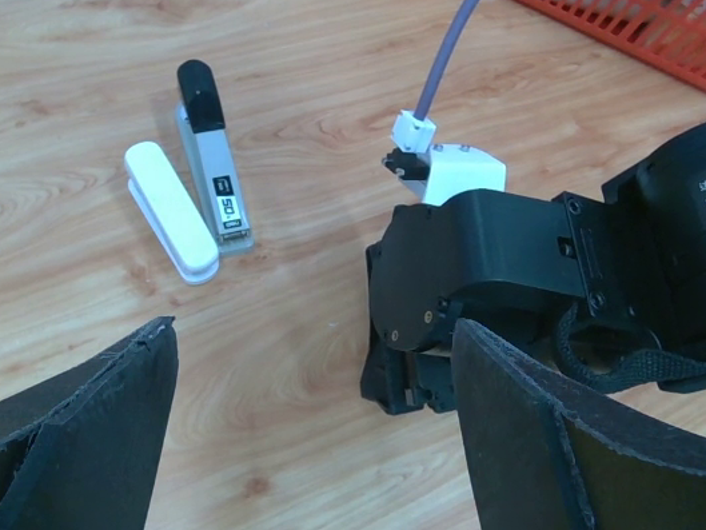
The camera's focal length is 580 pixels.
Operator: How do the spot at column 24, row 24 and the spot at column 471, row 446 compare, which is closer to the camera?
Robot: I'd say the spot at column 471, row 446.
Operator: How do the spot at column 326, row 273 and the spot at column 267, row 431 compare, which is closer to the camera?
Robot: I'd say the spot at column 267, row 431.
Operator: How do the spot at column 251, row 52 and the spot at column 187, row 203 compare, which is closer to the camera?
Robot: I'd say the spot at column 187, row 203.
Operator: What's the camera's distance to the spot at column 338, row 211?
Robot: Close to 479 millimetres.
Operator: Please give distance of the spot at column 471, row 446 from the spot at column 326, row 273.
Robot: ~326 millimetres
